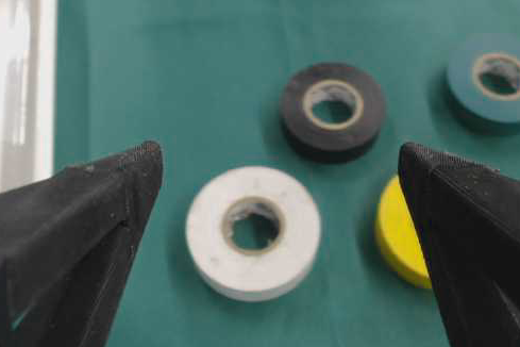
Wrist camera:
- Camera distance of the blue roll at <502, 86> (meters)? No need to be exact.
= 0.47
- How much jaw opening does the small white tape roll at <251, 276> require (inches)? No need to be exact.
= 3
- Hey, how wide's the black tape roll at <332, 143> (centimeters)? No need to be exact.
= 7
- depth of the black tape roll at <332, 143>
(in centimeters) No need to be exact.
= 42
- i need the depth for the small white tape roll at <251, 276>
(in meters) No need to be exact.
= 0.37
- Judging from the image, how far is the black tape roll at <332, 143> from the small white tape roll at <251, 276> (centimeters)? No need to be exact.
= 10
